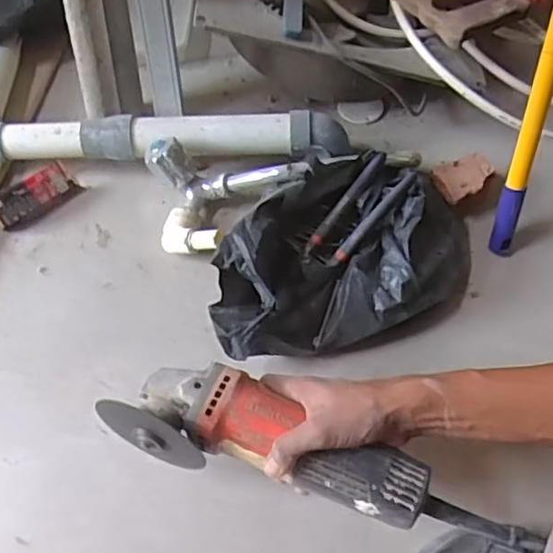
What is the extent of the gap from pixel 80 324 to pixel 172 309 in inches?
4.01

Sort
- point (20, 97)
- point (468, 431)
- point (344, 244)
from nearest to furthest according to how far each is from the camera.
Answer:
point (468, 431) < point (344, 244) < point (20, 97)

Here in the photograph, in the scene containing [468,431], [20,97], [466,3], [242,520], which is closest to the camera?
[468,431]

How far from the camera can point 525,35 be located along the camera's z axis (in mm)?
721

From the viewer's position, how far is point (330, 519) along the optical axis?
0.568 m

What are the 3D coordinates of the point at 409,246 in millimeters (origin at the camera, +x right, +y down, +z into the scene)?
(138, -31, 633)

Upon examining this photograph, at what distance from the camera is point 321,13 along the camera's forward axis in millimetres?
770

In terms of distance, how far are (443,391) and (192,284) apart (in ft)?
1.109

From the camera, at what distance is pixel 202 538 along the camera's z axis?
56.8 cm

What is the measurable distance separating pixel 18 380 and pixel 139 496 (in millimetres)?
183

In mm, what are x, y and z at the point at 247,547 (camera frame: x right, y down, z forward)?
(-27, 247, 561)

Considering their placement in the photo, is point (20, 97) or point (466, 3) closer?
point (466, 3)

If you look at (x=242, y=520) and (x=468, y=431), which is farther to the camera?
(x=242, y=520)

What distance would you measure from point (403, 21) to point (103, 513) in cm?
63.9

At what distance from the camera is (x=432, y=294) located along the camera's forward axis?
0.640 meters

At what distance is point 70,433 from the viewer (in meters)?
0.620

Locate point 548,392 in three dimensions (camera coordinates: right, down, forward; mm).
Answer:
(199, 85, 445)

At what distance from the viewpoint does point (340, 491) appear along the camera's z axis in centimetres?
47.7

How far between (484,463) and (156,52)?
22.42 inches

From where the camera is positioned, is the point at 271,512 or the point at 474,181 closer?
the point at 271,512

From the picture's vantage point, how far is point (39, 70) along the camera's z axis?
0.869 m

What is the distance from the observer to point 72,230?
0.745 meters

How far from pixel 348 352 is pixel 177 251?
0.224 m
